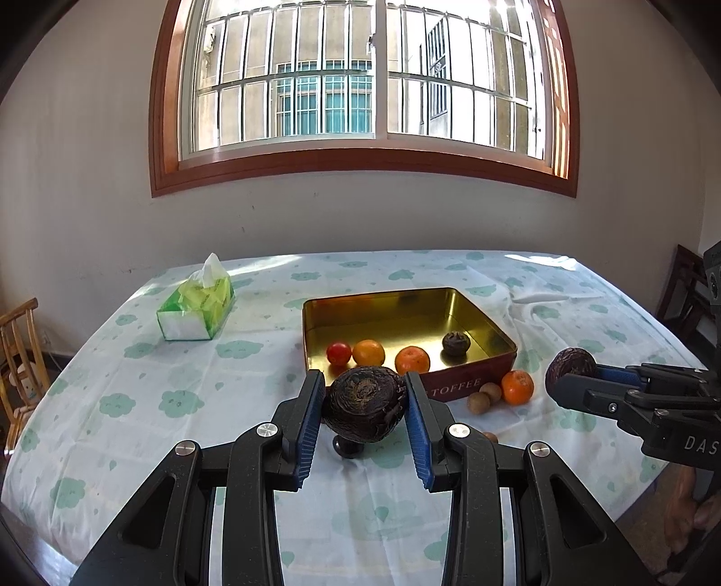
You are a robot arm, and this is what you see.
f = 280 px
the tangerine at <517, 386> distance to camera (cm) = 26
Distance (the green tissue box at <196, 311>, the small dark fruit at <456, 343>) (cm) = 37
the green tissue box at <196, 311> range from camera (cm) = 36
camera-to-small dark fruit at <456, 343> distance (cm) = 34
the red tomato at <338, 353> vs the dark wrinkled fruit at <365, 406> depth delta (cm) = 22
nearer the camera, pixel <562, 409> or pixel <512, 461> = pixel <512, 461>
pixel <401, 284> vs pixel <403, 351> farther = pixel <401, 284>
